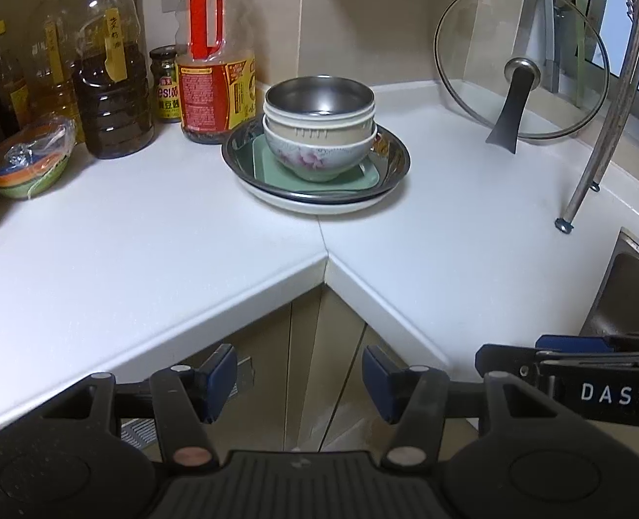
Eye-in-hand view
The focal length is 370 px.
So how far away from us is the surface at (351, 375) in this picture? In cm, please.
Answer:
46.7 centimeters
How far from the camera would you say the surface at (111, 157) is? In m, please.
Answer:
0.456 meters
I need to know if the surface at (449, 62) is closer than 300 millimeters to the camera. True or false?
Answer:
false
